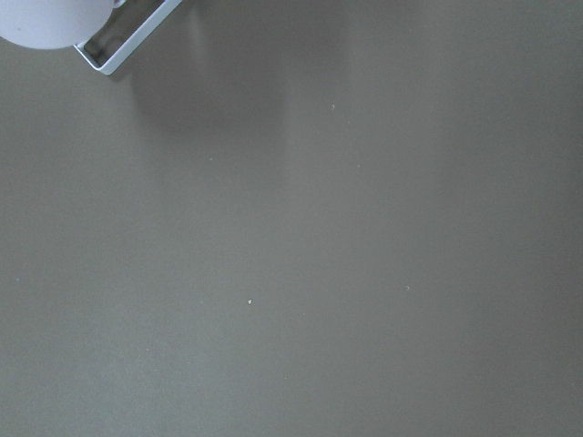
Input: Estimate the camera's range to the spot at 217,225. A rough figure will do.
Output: About 33 centimetres.
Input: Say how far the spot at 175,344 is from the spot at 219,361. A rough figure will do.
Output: About 4 centimetres.
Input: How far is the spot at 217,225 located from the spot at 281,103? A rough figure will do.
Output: About 11 centimetres.
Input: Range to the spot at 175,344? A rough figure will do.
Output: About 34 centimetres.
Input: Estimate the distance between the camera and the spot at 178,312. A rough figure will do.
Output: About 34 centimetres.
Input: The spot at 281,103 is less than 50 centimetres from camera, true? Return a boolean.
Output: True
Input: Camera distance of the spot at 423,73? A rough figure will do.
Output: About 31 centimetres.
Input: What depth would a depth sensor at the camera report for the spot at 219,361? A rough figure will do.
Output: About 34 centimetres.
